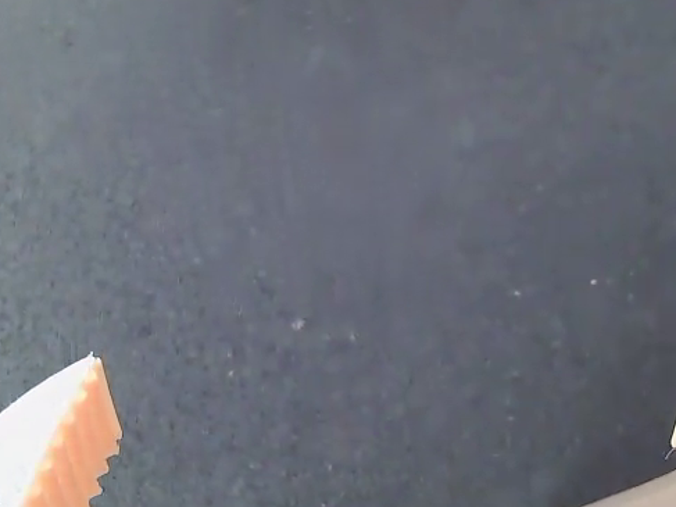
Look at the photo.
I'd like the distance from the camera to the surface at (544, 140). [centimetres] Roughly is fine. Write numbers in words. Thirty-five centimetres
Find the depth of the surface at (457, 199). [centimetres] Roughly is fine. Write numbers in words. Thirty-four centimetres
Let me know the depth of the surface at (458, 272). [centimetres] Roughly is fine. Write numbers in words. Thirty-three centimetres
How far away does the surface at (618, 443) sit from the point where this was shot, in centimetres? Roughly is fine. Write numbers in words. Thirty centimetres
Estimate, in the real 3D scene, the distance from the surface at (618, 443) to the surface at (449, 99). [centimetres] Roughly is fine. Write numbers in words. Eighteen centimetres
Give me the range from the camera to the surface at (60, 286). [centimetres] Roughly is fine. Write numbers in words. Thirty-five centimetres
